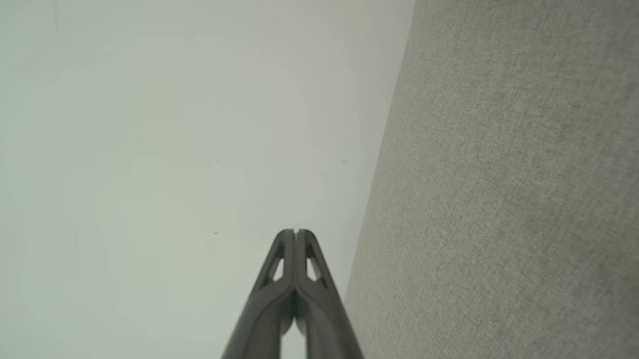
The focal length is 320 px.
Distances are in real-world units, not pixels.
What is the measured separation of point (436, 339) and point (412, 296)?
0.139ft

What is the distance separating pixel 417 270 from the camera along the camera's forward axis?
0.247 m

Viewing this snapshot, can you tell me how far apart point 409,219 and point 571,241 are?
0.145 metres

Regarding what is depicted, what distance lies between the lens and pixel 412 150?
28.6 centimetres

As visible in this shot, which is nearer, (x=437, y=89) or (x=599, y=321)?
(x=599, y=321)

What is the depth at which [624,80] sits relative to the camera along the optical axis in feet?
0.392

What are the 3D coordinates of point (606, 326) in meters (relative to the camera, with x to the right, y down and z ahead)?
(0.101, 0.052, 0.114)

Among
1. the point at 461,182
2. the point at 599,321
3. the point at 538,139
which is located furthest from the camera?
the point at 461,182

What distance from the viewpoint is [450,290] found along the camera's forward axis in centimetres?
20.2

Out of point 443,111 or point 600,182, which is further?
point 443,111

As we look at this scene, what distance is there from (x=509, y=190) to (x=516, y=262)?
0.117 feet

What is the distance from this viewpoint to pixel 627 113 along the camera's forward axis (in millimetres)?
117

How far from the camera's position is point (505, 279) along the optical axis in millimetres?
162

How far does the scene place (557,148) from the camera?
0.471ft

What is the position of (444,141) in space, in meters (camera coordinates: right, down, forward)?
(0.088, -0.026, 0.235)

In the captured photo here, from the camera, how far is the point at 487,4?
206mm

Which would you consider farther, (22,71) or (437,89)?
(22,71)

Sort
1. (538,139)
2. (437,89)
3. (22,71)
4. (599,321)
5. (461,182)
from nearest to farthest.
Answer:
(599,321), (538,139), (461,182), (437,89), (22,71)

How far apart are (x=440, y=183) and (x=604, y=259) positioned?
0.118 metres

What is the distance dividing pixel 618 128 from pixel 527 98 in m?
0.049

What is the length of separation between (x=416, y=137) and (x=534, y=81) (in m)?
0.126

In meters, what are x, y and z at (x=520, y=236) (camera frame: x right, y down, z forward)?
(0.095, 0.027, 0.156)

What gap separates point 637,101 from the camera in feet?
0.375
